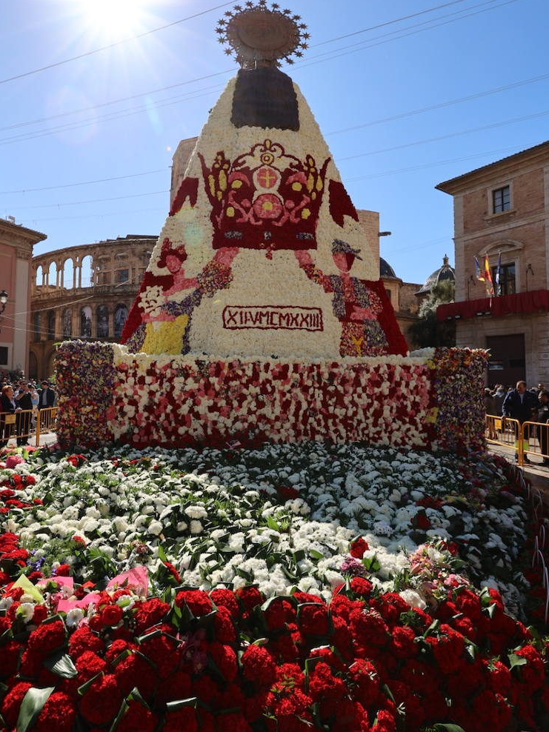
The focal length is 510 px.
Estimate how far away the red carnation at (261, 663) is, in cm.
224.6
